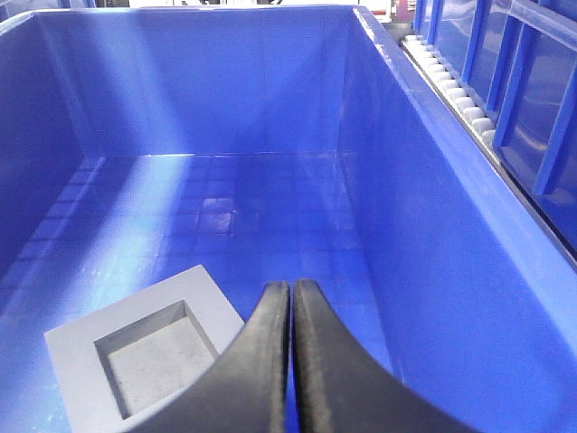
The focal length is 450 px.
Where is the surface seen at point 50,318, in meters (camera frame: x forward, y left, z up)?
(0.344, 0.181, -0.077)

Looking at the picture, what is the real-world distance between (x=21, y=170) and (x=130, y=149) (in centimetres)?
14.4

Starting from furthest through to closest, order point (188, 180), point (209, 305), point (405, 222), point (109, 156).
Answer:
point (109, 156)
point (188, 180)
point (405, 222)
point (209, 305)

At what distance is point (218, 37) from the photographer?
465 millimetres

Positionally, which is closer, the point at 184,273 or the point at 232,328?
the point at 232,328

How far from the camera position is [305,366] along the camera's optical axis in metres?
0.084

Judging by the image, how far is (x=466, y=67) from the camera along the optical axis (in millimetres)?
666

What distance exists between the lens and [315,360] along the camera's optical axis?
80mm

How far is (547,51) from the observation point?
42.3cm

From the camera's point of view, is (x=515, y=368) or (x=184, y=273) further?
(x=184, y=273)

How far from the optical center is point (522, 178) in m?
0.481

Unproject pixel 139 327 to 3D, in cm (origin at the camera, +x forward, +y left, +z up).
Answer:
(24.7, 8.1, -6.1)

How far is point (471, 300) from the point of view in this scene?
0.618 feet

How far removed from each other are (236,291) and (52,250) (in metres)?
0.180

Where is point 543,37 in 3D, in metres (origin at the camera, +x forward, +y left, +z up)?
(0.429, -0.245, 0.173)

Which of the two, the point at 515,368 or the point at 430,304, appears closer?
the point at 515,368

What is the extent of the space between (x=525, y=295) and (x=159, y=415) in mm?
128

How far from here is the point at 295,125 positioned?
52.5 cm

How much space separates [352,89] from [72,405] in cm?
35.8

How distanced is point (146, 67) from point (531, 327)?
0.453 metres

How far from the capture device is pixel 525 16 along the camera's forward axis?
0.427m

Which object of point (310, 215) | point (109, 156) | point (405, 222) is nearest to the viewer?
point (405, 222)

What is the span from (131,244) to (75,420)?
230 millimetres
